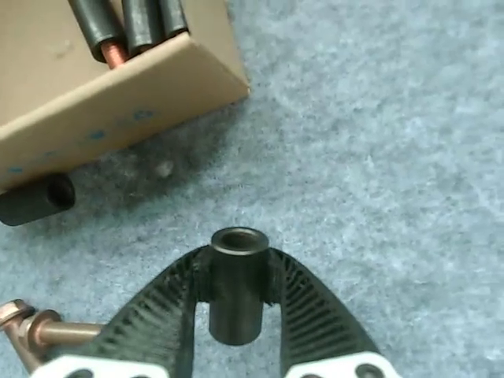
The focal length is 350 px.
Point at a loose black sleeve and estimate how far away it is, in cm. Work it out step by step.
Location: (35, 199)
Opposite edges: (29, 182), (41, 218)
Size in pixels = √((41 - 29)² + (218 - 182)²) = 38 px
Real size ≈ 1.8 cm
Depth = focal length × real size / size in pixels = 350 × 1.8 / 38 = 16.6 cm
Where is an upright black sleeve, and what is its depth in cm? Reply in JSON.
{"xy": [235, 309], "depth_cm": 11.1}
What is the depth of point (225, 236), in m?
0.115
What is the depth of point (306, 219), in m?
0.142
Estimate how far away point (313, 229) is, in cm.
14.1
